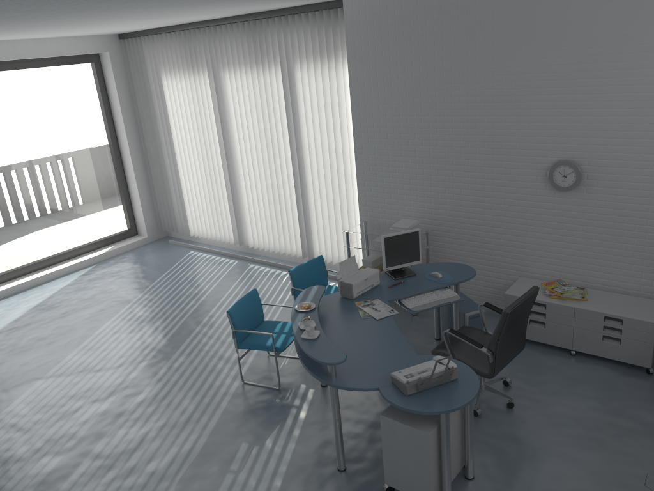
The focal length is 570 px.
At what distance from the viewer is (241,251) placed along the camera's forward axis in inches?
332

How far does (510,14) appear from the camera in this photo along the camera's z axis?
4847 millimetres

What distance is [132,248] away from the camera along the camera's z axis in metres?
9.03

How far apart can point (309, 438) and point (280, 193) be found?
148 inches

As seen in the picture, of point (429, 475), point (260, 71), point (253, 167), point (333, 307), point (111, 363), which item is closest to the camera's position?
point (429, 475)

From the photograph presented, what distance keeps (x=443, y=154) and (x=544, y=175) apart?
1.01 metres

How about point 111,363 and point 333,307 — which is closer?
point 333,307

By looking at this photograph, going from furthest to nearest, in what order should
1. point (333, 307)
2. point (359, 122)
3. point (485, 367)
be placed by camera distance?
point (359, 122), point (333, 307), point (485, 367)

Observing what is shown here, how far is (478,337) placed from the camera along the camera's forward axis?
4577mm

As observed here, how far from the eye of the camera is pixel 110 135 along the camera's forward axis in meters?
8.75

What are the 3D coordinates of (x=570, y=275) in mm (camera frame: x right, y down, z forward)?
(2261, 276, 5255)

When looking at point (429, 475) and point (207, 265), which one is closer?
point (429, 475)

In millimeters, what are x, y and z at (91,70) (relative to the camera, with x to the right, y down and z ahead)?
(-3508, -2613, 8442)

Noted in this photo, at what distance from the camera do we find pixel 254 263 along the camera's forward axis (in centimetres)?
792

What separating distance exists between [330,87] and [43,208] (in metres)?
4.69

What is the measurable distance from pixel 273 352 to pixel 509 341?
234cm

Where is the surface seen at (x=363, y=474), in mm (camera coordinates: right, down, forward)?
(252, 1564, 3880)

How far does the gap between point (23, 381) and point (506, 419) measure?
4457 millimetres

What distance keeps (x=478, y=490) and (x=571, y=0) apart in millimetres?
3766

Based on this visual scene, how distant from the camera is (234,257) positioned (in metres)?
8.19

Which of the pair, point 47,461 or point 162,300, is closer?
point 47,461

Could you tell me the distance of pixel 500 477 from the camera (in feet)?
12.2

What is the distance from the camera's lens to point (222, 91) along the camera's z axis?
7.39m
